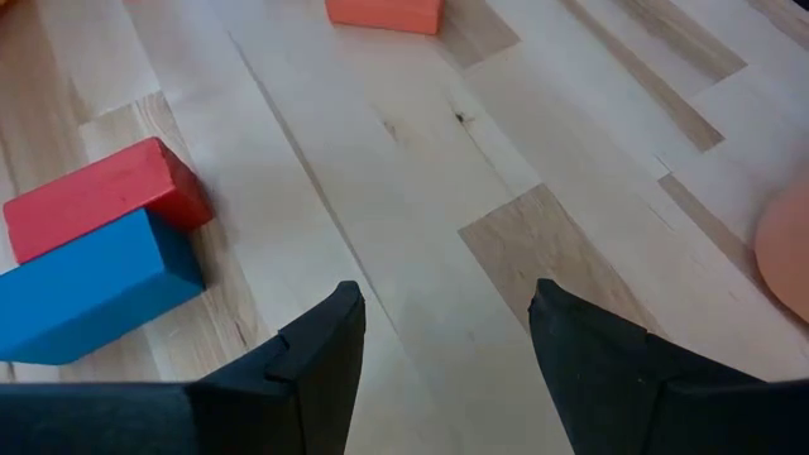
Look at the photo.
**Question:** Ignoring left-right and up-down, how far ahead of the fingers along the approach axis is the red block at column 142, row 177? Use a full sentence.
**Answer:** The axial distance from the jaws to the red block at column 142, row 177 is 0.057 m.

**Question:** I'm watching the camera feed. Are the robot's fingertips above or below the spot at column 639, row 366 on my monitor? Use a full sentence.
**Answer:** In the camera image, the robot's fingertips are above the spot at column 639, row 366.

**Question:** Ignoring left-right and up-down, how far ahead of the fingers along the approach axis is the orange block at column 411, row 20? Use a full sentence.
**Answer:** The axial distance from the jaws to the orange block at column 411, row 20 is 0.140 m.

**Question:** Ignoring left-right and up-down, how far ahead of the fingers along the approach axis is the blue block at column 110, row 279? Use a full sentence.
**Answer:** The axial distance from the jaws to the blue block at column 110, row 279 is 0.030 m.

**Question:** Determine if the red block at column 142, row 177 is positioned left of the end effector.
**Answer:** Yes.

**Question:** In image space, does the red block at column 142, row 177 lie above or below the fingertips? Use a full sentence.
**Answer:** The red block at column 142, row 177 appears above the fingertips in the image.

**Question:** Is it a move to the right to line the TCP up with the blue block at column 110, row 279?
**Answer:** No.

